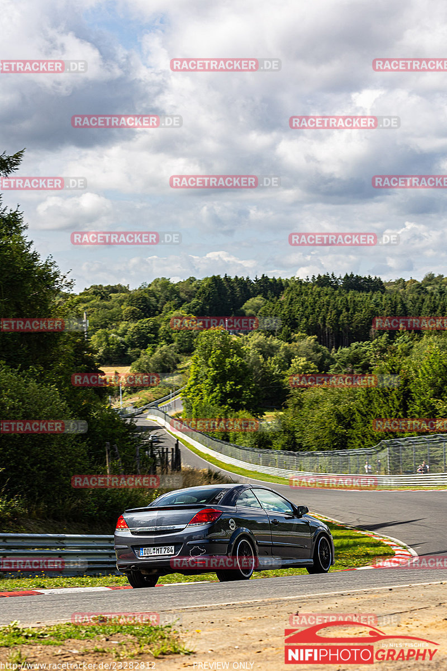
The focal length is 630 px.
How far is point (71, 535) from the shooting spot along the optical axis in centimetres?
1146

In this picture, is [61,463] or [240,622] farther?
[61,463]

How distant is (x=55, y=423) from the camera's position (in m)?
17.6

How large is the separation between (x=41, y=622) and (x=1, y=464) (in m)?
11.9

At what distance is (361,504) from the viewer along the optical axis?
27031 millimetres

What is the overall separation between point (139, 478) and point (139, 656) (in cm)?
1757

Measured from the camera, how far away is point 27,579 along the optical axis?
35.6 feet

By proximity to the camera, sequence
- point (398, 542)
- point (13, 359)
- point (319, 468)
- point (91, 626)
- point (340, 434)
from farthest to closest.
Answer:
1. point (340, 434)
2. point (319, 468)
3. point (13, 359)
4. point (398, 542)
5. point (91, 626)

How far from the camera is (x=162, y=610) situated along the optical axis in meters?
5.98

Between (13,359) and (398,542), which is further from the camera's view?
(13,359)

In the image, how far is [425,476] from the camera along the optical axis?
3344cm

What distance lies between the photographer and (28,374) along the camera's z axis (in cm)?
2316

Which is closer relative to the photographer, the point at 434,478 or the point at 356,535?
the point at 356,535

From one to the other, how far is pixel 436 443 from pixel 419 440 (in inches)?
81.1

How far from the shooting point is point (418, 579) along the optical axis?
8727mm

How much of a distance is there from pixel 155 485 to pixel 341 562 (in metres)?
9.48

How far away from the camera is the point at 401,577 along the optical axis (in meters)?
8.98

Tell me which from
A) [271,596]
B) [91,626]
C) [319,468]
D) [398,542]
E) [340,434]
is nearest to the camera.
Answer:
[91,626]

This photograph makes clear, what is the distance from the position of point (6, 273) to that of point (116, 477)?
1273 cm

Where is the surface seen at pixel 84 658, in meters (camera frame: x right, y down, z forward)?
(-0.93, 2.16, 4.23)

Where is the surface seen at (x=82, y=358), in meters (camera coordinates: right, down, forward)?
(-10.26, 1.64, 45.88)

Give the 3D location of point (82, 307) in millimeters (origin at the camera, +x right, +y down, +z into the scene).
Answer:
(-10605, -2129, 47625)

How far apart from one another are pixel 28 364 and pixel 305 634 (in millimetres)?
23992
